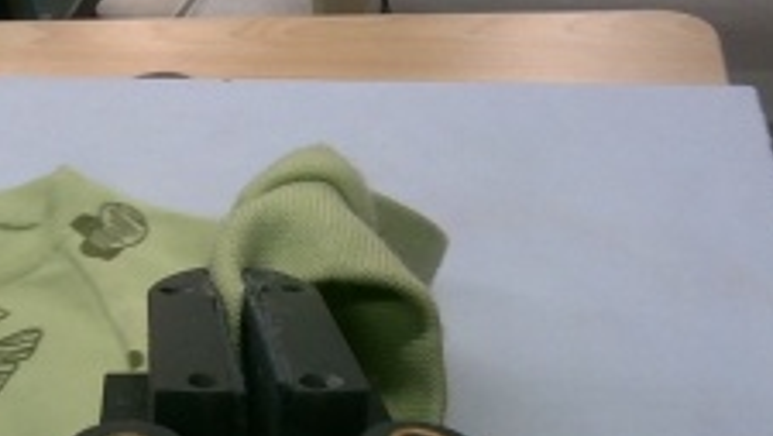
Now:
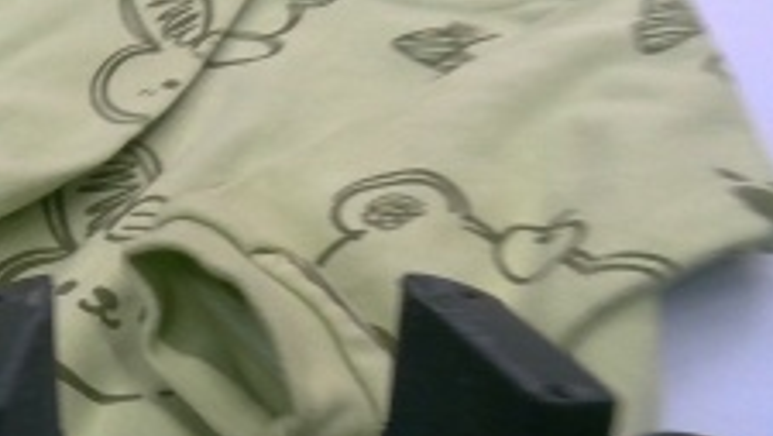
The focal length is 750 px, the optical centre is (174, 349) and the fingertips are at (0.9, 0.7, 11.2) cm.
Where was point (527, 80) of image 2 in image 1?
[25, 364]
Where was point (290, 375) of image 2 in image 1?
out of view
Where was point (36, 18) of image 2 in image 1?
out of view
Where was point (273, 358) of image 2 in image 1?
out of view
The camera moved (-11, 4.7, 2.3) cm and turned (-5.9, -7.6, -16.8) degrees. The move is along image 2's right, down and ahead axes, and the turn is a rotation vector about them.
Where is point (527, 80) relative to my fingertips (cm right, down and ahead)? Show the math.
In image 1: (25, 364)
Lens distortion: small
With the camera's turn undone = (25, 364) rotated by (5.9, 7.6, 16.8) degrees = (138, 259)
Parallax in x = 138 - 527 = -389 px
Pixels from centre = 138 - 174 = -36 px
Depth = (focal length * move right - pixels from centre * move ahead) / parallax = (750 * (-11) - (-36) * 2.3) / (-389) = (-8250 - (-82.8)) / (-389) = -8167.2 / (-389) = 21.0 cm
Right of the camera = (x - centre x) * depth / focal length = (527 - 174) * 21.0 / 750 = 9.9 cm
Down from the camera = (y - centre y) * depth / focal length = (80 - 349) * 21.0 / 750 = -7.5 cm
Offset = (right, down, depth) - fingertips = (9.9, -7.5, 21.0) - (0.9, 0.7, 11.2) = (9.0, -8.2, 9.8) cm
Would the fingertips close on that exact spot? no
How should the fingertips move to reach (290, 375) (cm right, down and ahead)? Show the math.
In image 1: out of view, so can't triangulate
Depth by eye: about 12.6 cm
Right of the camera = (x - centre x) * depth / focal length = (290 - 174) * 12.6 / 750 = 1.9 cm
Down from the camera = (y - centre y) * depth / focal length = (375 - 349) * 12.6 / 750 = 0.4 cm
Offset = (right, down, depth) - fingertips = (1.9, 0.4, 12.6) - (0.9, 0.7, 11.2) = (1.0, -0.3, 1.4) cm
Would the fingertips close on that exact spot? maybe
